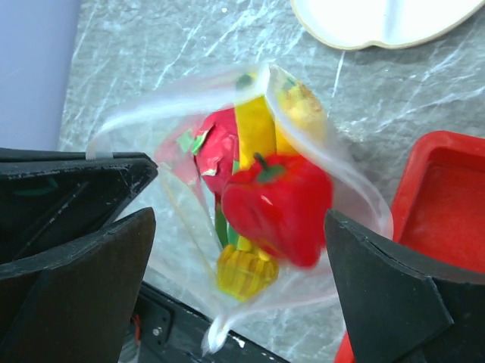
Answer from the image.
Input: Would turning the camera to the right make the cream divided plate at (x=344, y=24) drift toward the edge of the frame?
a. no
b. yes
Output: a
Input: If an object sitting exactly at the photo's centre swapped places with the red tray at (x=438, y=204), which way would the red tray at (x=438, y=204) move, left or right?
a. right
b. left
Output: b
